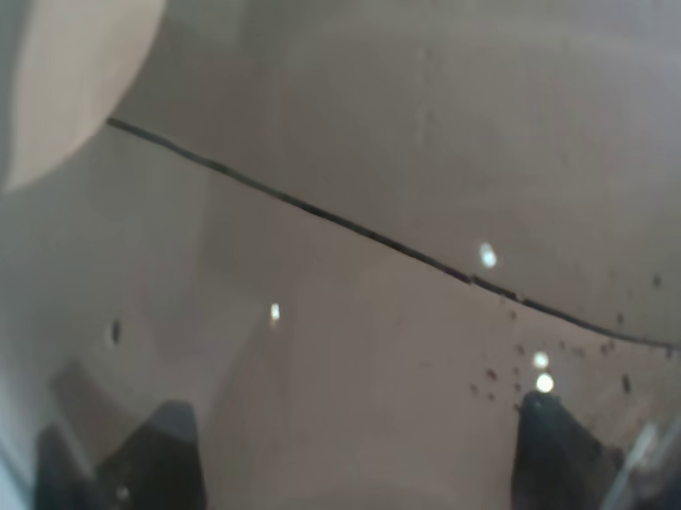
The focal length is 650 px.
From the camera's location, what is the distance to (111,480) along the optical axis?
0.308 feet
